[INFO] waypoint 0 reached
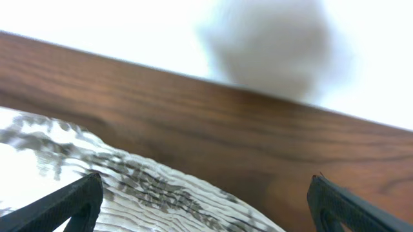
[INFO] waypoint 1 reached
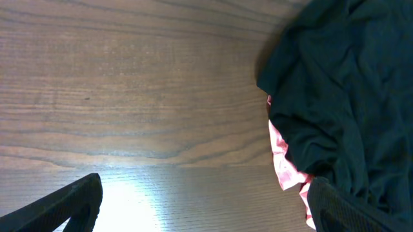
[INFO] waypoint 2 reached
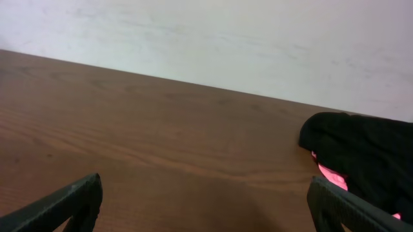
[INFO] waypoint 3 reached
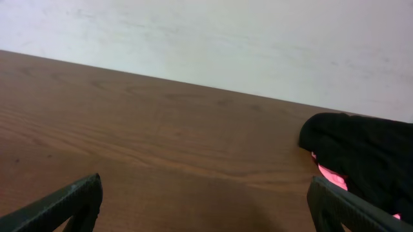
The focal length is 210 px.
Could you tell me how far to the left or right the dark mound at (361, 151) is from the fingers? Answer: 0.274 m to the right
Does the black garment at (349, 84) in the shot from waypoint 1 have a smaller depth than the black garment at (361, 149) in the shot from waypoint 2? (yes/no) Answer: yes
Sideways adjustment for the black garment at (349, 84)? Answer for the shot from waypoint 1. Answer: 0.216 m to the right
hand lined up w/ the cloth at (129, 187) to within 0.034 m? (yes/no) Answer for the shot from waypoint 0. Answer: no
